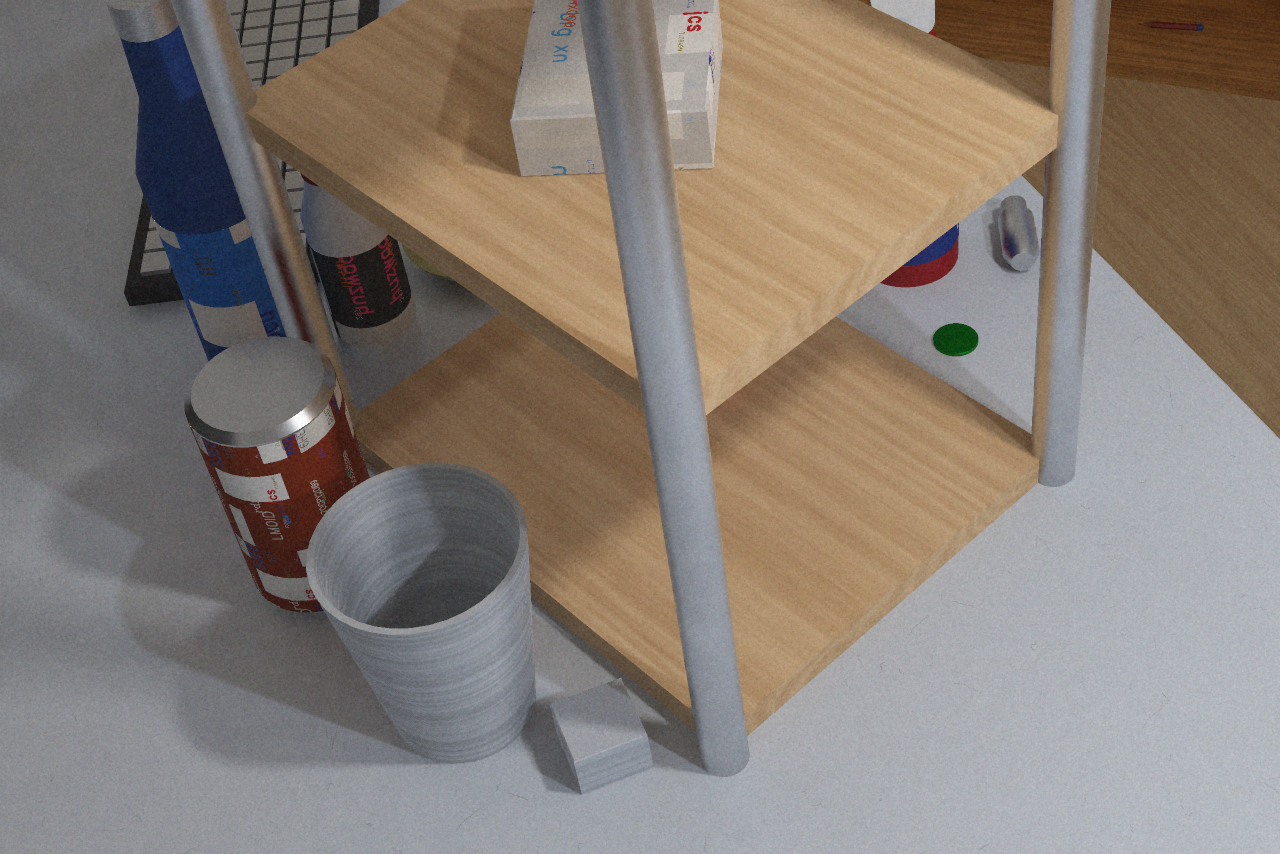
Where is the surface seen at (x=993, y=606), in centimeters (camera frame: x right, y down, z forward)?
(15.6, 7.9, 83.5)

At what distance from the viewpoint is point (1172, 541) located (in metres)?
0.848

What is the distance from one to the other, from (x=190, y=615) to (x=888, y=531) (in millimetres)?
327

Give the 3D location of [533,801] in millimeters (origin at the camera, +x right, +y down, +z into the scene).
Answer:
(-45, 157, 792)

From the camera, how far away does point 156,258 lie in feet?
3.425

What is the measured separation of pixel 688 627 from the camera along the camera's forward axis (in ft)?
2.359

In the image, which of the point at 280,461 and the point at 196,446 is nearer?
the point at 280,461

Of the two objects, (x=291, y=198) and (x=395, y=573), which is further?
(x=291, y=198)

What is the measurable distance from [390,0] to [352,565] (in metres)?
0.555

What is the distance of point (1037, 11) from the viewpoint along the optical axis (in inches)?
106.48

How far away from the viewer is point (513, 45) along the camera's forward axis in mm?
803

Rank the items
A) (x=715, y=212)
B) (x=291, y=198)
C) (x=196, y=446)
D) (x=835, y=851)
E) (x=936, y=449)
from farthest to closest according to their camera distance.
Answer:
(x=291, y=198), (x=196, y=446), (x=936, y=449), (x=835, y=851), (x=715, y=212)

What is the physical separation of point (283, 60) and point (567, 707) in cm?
54.0

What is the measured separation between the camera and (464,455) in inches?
35.99

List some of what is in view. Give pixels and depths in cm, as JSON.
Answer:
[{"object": "bottle", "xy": [360, 281], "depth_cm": 94.4}, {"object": "plug", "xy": [1018, 233], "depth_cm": 97.4}]

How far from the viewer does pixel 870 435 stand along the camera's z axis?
89.3 centimetres

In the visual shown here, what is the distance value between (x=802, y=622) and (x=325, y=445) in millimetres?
220

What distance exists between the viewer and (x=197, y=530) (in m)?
0.922
